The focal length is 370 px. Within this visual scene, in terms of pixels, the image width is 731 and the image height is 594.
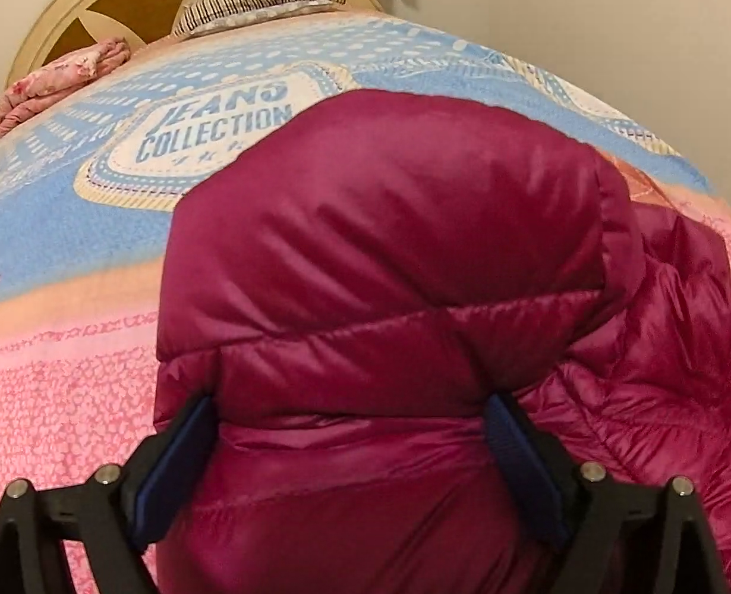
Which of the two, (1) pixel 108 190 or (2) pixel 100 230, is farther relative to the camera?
(1) pixel 108 190

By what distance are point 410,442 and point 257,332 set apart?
0.051 metres

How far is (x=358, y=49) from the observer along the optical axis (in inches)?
20.05

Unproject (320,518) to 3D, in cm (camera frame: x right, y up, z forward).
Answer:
(-1.1, -5.7, 8.1)

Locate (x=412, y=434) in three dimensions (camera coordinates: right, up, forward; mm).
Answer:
(13, -38, 97)

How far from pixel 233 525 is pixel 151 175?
29.8cm

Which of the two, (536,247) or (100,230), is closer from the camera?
(536,247)

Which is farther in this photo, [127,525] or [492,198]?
[492,198]

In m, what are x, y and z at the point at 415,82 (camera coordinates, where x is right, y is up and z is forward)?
(0.061, 0.251, 0.373)

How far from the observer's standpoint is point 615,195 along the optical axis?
0.275 ft

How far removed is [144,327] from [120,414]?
0.160 ft

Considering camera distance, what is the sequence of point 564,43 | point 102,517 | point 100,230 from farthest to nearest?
1. point 564,43
2. point 100,230
3. point 102,517

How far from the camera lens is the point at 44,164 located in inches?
13.61

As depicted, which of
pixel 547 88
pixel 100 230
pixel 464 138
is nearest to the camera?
pixel 464 138

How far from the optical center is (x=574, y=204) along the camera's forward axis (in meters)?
0.081

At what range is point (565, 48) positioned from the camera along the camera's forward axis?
3.604 feet

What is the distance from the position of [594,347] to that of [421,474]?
6.6 cm

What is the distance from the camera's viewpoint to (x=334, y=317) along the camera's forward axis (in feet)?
0.280

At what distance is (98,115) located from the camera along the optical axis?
440mm

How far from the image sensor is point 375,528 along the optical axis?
0.079 meters

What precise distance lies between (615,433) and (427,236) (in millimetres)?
90

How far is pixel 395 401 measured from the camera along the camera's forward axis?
0.310 feet
